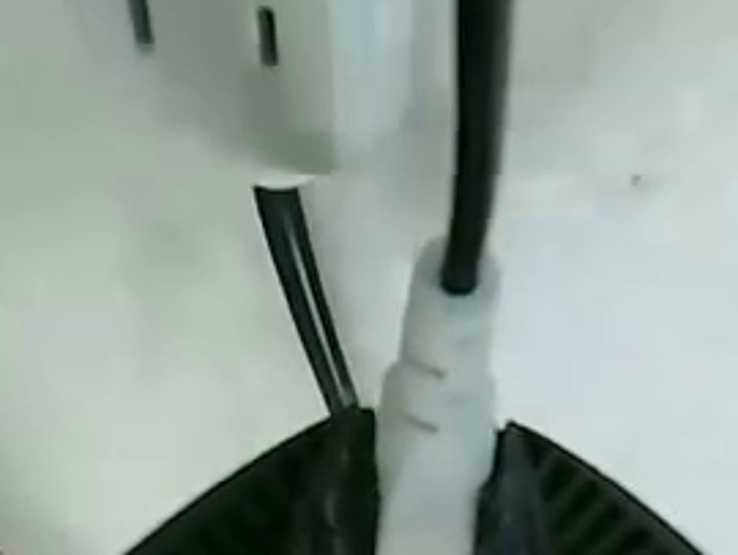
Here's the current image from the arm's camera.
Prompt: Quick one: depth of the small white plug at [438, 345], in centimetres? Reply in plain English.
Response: The distance between the lens and the small white plug at [438, 345] is 12.1 centimetres.

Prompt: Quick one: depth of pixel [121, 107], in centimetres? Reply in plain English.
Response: The distance between the lens and pixel [121, 107] is 14.8 centimetres.

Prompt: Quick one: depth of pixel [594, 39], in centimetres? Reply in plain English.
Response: The distance between the lens and pixel [594, 39] is 12.1 centimetres.

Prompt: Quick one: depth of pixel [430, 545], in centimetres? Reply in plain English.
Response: The distance between the lens and pixel [430, 545] is 12.3 centimetres.

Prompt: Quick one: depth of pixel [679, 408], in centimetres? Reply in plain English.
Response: The distance between the lens and pixel [679, 408] is 15.1 centimetres.

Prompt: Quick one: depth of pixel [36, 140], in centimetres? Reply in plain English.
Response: The distance between the lens and pixel [36, 140] is 15.6 centimetres.

